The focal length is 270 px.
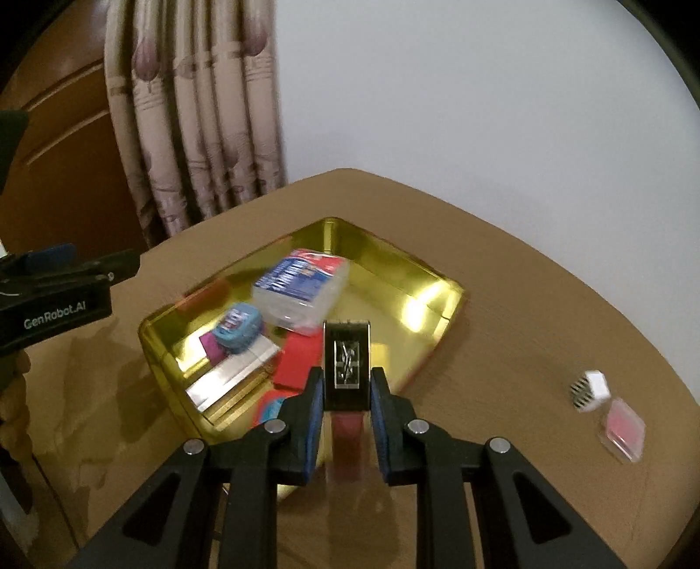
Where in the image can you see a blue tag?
[239,328]

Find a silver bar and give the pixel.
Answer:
(232, 377)

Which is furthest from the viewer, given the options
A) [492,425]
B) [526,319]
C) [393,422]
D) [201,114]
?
[201,114]

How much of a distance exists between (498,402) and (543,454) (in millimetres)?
73

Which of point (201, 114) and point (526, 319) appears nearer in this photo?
point (526, 319)

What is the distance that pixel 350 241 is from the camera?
0.315 m

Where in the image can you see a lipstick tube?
(347, 363)

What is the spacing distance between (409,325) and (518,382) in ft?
0.431

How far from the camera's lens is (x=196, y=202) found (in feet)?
2.056

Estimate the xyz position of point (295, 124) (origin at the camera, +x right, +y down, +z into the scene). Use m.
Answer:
(-0.146, -0.432, 0.597)

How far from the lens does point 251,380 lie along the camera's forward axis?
0.212 m

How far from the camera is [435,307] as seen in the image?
0.905 feet

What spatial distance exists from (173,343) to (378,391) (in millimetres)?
240

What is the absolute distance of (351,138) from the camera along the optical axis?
51.8 cm

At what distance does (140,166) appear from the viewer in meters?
0.480

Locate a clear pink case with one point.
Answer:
(624,429)

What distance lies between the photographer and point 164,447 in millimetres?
174

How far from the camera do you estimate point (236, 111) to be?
54.4 cm

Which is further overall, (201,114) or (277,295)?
(201,114)

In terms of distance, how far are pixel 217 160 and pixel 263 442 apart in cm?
73.7

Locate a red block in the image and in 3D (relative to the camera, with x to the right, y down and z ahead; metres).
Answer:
(300, 359), at (-0.043, 0.059, 0.216)

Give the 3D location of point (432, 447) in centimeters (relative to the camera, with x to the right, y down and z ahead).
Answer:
(2.4, 4.7, 6.7)

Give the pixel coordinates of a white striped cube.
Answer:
(589,390)
